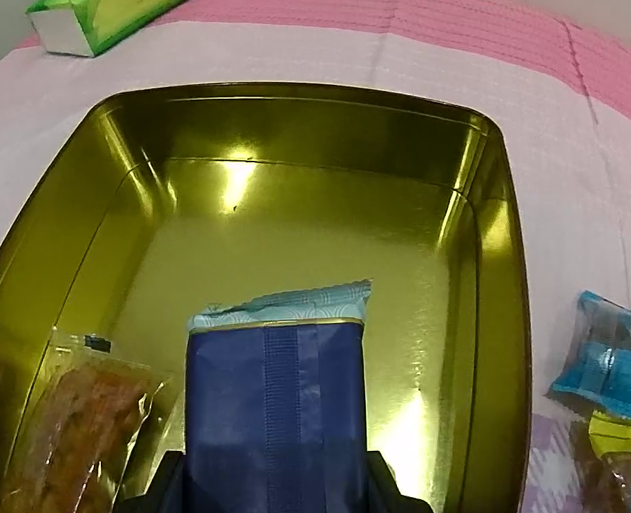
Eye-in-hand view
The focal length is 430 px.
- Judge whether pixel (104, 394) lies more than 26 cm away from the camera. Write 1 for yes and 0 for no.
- 0
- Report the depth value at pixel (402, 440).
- The depth is 13.3 cm.
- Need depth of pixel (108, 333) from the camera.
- It's roughly 15.7 cm from the lens.
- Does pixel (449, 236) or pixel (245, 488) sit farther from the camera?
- Looks like pixel (449, 236).
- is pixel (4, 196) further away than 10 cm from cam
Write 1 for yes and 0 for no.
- 1
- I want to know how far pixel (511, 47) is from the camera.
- The camera is 28.3 cm from pixel (511, 47).
